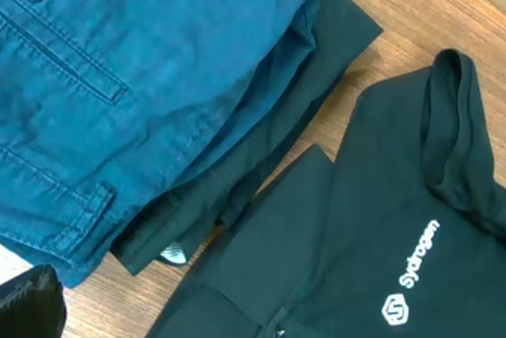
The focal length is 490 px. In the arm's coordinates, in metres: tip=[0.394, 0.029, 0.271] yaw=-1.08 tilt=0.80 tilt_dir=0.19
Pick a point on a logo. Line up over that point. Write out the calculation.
Logo: pixel (397, 307)
Where the gripper would land: (186, 273)
Gap right in the picture: about 0.167 m
Gap up in the picture: about -0.026 m
Picture right, in the arm's axes = (cos(yaw), sin(yaw)) = (cos(-1.08), sin(-1.08)) = (0.471, -0.882)
Picture up, in the arm's axes = (-sin(yaw), cos(yaw)) = (0.882, 0.471)
Move = gap right * picture right + gap up * picture up = 0.167 * (0.471, -0.882) + (-0.026) * (0.882, 0.471) = (0.056, -0.160) m
Goal = tip + move = (0.394, 0.029) + (0.056, -0.160) = (0.450, -0.131) m
Length of the move = sqrt(0.056^2 + (-0.160)^2) = 0.170 m
Lined up before the move (within 0.02 m)? 0.170 >= 0.02, so no
